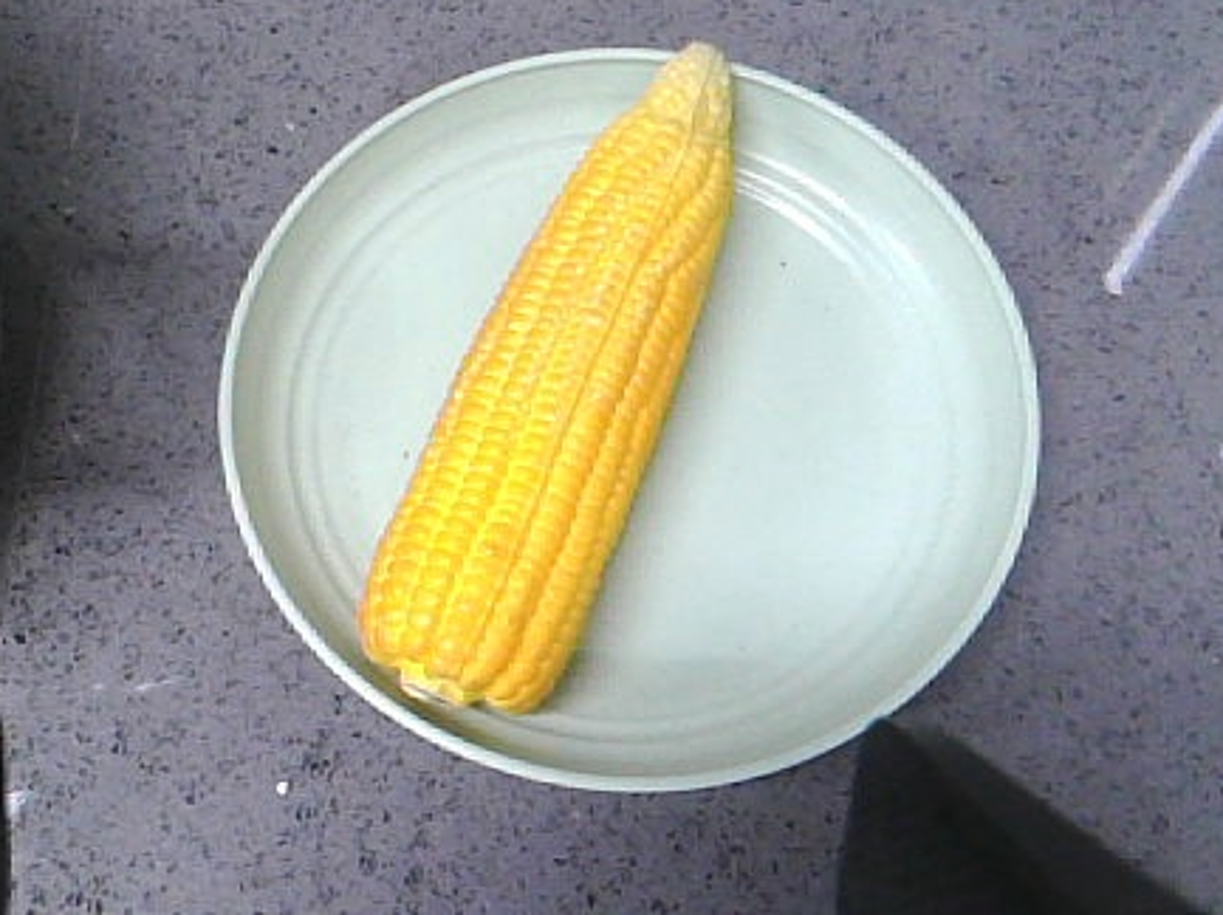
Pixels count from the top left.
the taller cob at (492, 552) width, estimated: 0.046 m
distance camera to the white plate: 0.346 m
